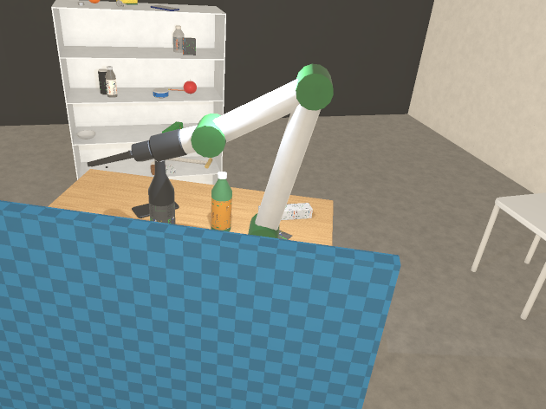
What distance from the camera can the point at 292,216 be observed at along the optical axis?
1.62 metres

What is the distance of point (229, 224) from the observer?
4.986ft

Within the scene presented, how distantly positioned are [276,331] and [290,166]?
58.3 centimetres

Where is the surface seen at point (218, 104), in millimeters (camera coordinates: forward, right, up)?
(2764, -326, 602)

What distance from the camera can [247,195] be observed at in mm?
1759

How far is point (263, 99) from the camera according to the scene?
3.472ft

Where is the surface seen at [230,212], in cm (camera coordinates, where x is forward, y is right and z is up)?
(149.9, -14.0, -2.7)

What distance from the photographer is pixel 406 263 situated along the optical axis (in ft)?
8.53

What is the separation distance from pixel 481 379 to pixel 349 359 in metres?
1.63

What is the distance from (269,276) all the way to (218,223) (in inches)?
38.25

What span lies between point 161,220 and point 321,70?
665mm

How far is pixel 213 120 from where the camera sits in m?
1.12

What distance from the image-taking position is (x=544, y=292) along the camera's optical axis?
8.112 ft

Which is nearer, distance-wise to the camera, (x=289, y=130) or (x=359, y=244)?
(x=289, y=130)

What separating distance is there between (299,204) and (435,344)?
1.00 meters

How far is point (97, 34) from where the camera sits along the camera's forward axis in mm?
2521

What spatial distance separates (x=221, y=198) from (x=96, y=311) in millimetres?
861

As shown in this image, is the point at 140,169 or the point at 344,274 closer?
the point at 344,274

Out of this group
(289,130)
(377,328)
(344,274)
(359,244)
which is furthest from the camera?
(359,244)

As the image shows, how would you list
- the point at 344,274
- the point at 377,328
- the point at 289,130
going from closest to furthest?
the point at 344,274 < the point at 377,328 < the point at 289,130

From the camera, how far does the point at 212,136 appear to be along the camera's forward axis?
3.581ft

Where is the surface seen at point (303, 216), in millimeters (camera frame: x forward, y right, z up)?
(1635, 109, -42)

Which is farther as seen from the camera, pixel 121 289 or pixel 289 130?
pixel 289 130
